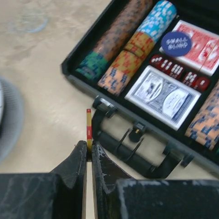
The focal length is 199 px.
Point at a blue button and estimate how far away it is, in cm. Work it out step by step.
Location: (176, 43)
Edge pixels: (161, 43), (191, 43)
Span in the image = 191 - 161 = 30 px
True span ≈ 4.7 cm
Distance = focal length × true span / span in the image = 199 × 4.7 / 30 = 31.2 cm
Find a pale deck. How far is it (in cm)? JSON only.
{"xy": [162, 95], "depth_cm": 30.1}
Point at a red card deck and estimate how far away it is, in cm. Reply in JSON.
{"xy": [203, 45], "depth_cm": 31.2}
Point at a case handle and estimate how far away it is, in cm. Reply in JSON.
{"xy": [123, 150], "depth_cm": 29.2}
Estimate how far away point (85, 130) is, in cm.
33.6
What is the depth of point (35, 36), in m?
0.413
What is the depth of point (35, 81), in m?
0.382
